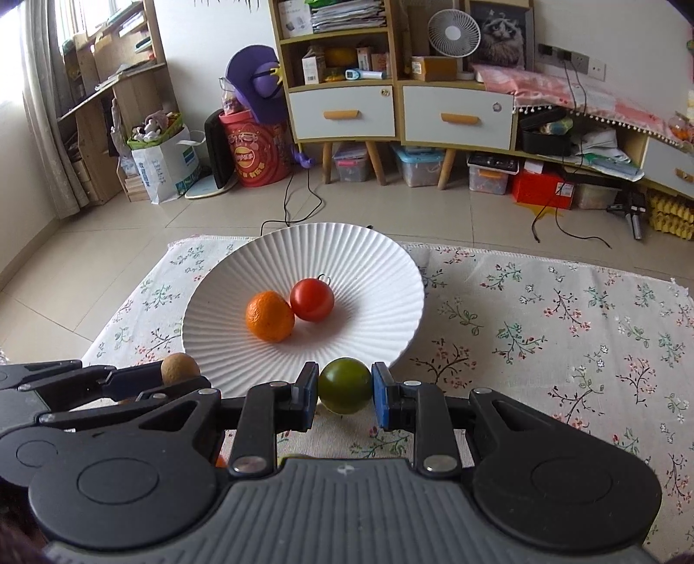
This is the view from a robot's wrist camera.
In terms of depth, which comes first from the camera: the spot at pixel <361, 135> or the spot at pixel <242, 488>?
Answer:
The spot at pixel <242, 488>
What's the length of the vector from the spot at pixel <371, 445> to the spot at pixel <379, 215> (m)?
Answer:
0.889m
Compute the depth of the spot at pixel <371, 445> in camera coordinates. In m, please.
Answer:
0.204m
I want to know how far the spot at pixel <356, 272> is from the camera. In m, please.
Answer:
0.303m
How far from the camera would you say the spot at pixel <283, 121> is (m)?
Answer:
1.150m
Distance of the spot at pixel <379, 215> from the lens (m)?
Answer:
1.013m
